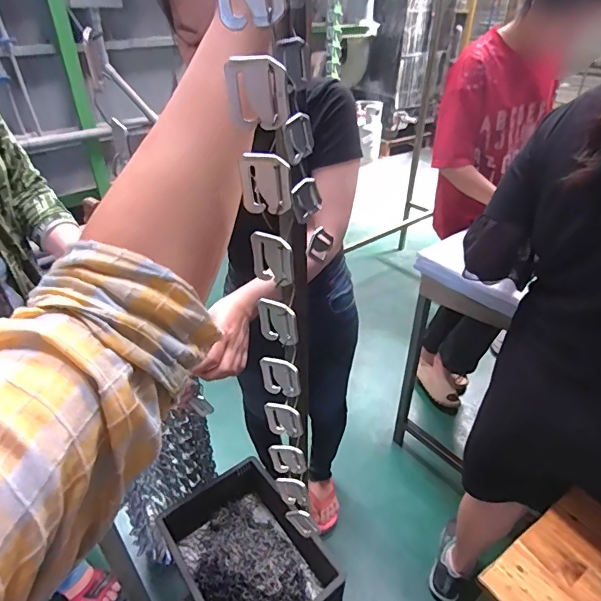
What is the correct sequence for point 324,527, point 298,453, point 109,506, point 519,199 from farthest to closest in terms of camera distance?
point 324,527, point 519,199, point 298,453, point 109,506

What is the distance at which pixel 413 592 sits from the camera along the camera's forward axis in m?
1.217

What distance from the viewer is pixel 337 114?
71.0cm

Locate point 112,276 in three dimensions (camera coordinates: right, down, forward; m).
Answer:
(-0.107, -0.014, 0.246)

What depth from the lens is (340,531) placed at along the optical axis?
134.5cm

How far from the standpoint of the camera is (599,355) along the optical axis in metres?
0.608

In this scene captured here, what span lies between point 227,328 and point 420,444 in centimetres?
126.4

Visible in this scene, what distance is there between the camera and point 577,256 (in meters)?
0.620

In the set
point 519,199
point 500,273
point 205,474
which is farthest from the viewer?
point 205,474

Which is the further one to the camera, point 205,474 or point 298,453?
point 205,474

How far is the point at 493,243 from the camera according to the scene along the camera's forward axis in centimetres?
77.2

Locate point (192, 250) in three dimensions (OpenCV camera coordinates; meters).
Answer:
(-0.070, -0.032, 0.278)

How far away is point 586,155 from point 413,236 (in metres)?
2.110

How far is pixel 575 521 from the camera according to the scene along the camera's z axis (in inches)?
29.15

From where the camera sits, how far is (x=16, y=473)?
6.73 inches

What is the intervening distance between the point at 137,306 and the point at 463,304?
1031mm

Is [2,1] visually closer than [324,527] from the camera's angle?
No

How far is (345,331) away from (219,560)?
52.6 centimetres

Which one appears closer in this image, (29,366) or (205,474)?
(29,366)

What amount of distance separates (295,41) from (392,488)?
1461 millimetres

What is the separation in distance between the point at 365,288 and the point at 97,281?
2268 millimetres

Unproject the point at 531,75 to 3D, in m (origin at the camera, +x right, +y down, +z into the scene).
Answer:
(0.632, -0.616, 1.174)

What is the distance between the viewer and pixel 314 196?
438 millimetres
